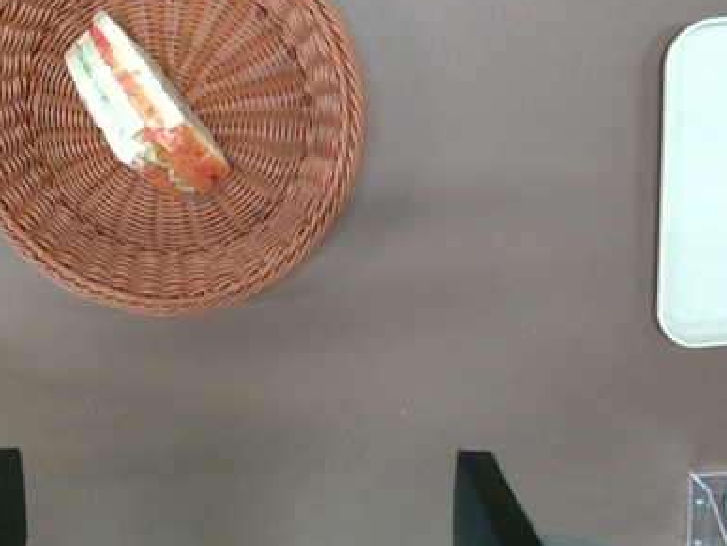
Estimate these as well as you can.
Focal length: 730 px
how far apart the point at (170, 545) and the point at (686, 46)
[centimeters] approx. 61.1cm
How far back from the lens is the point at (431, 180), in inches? approx. 23.3in
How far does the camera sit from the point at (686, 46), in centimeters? approx. 57.3cm
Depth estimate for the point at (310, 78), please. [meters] approx. 0.543m
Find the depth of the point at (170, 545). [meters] approx. 0.678m
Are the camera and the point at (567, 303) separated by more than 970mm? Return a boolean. false
